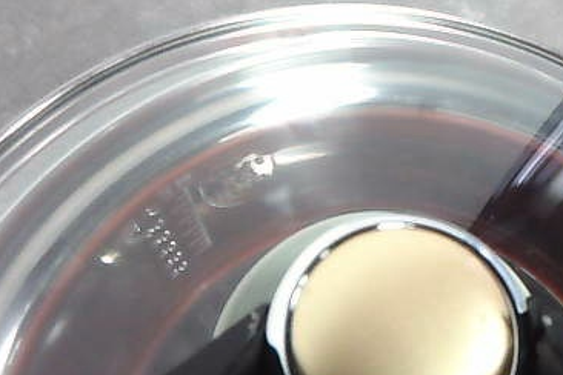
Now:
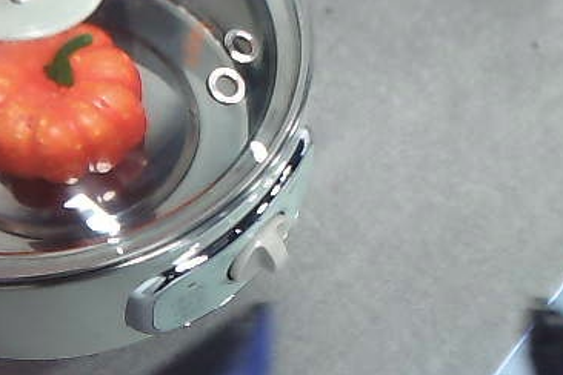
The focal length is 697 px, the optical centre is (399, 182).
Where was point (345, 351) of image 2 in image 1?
out of view
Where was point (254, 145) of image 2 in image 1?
out of view
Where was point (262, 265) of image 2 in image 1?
out of view
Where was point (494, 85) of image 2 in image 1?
out of view
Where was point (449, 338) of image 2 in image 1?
out of view
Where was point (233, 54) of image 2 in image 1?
out of view
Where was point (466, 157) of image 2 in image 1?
out of view
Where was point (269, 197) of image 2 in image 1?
out of view
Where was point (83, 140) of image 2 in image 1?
out of view
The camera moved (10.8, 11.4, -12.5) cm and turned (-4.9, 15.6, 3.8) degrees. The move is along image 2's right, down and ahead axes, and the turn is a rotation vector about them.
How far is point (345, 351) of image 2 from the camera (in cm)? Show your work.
In image 1: out of view, so can't triangulate
Depth by eye ~ 41.8 cm
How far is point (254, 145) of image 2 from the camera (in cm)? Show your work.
In image 1: out of view, so can't triangulate
Depth by eye ~ 31.6 cm
